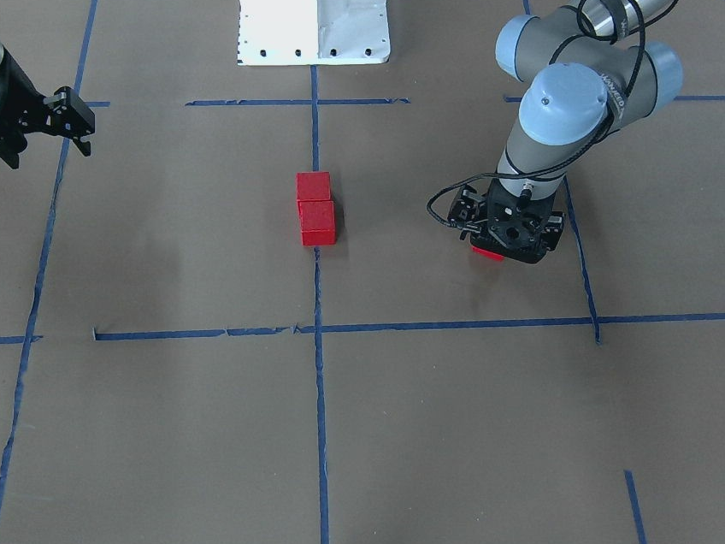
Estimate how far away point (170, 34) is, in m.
1.045
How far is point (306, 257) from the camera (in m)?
0.883
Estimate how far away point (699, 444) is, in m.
0.790
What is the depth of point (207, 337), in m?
0.822
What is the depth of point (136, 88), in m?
0.993
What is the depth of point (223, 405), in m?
0.786
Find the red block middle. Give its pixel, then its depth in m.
(318, 220), 0.848 m
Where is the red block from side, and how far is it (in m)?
(310, 186), 0.872 m
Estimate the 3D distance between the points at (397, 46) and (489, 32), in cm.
17.2
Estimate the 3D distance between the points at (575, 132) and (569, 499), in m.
0.471
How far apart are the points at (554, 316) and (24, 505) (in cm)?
74.3
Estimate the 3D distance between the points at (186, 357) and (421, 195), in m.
0.427
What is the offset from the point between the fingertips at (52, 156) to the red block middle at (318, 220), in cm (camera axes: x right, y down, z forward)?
33.4, 7.5, 9.3
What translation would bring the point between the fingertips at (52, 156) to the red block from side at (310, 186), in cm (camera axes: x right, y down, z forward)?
32.1, 2.3, 11.7
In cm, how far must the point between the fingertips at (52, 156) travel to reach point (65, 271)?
18.1
